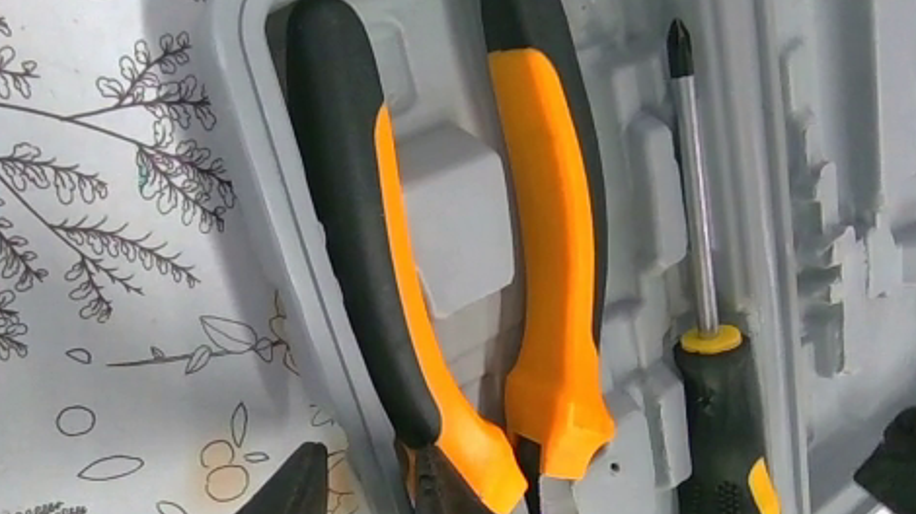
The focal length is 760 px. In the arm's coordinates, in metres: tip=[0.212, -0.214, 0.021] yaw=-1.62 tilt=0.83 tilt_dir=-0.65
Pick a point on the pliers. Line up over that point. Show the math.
Pliers: pixel (560, 423)
Going straight down, the gripper lands at: (365, 461)
Offset right in the picture ≈ 0.039 m
Offset up in the picture ≈ 0.005 m
Picture right, in the arm's axes = (cos(yaw), sin(yaw)) = (cos(-1.62), sin(-1.62)) = (-0.049, -0.999)
Picture up, in the arm's axes = (-sin(yaw), cos(yaw)) = (0.999, -0.049)
Move = offset right × picture right + offset up × picture up = 0.039 × (-0.049, -0.999) + 0.005 × (0.999, -0.049) = (0.003, -0.039) m
Target = tip + move = (0.212, -0.214) + (0.003, -0.039) = (0.215, -0.253) m
Distance to move = √(0.003² + (-0.039)²) = 0.039 m
Lined up before moving (within 0.02 m)? 0.039 ≥ 0.02, so no
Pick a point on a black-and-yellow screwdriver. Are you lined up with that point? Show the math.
Black-and-yellow screwdriver: pixel (727, 501)
Going straight down, the gripper lands at: (365, 461)
Offset right in the picture ≈ 0.098 m
Offset up in the picture ≈ -0.024 m
Picture right, in the arm's axes = (cos(yaw), sin(yaw)) = (cos(-1.62), sin(-1.62)) = (-0.049, -0.999)
Picture up, in the arm's axes = (-sin(yaw), cos(yaw)) = (0.999, -0.049)
Move = offset right × picture right + offset up × picture up = 0.098 × (-0.049, -0.999) + (-0.024) × (0.999, -0.049) = (-0.029, -0.097) m
Target = tip + move = (0.212, -0.214) + (-0.029, -0.097) = (0.183, -0.311) m
Distance to move = √((-0.029)² + (-0.097)²) = 0.101 m
Lined up (within 0.02 m)? 0.101 ≥ 0.02, so no
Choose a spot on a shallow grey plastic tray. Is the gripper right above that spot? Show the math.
Shallow grey plastic tray: pixel (837, 6)
Going straight down, the gripper lands at: (365, 461)
Offset right in the picture ≈ 0.150 m
Offset up in the picture ≈ 0.103 m
Picture right, in the arm's axes = (cos(yaw), sin(yaw)) = (cos(-1.62), sin(-1.62)) = (-0.049, -0.999)
Picture up, in the arm's axes = (-sin(yaw), cos(yaw)) = (0.999, -0.049)
Move = offset right × picture right + offset up × picture up = 0.150 × (-0.049, -0.999) + 0.103 × (0.999, -0.049) = (0.096, -0.155) m
Target = tip + move = (0.212, -0.214) + (0.096, -0.155) = (0.308, -0.369) m
Distance to move = √(0.096² + (-0.155)²) = 0.182 m
Lined up (within 0.02 m)? 0.182 ≥ 0.02, so no
